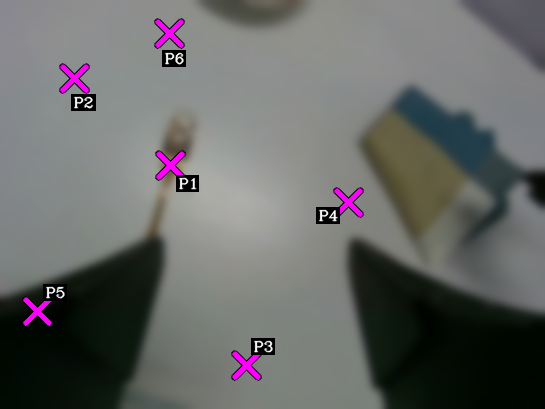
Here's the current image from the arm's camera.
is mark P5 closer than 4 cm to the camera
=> No
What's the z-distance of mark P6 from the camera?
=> 38.0 cm
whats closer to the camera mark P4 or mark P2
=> Mark P2
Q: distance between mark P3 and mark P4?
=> 23.4 cm
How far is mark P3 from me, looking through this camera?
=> 37.1 cm
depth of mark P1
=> 36.4 cm
